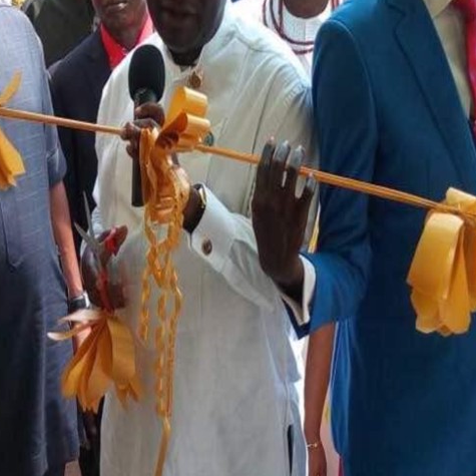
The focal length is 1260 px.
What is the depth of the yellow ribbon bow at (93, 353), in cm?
271.3
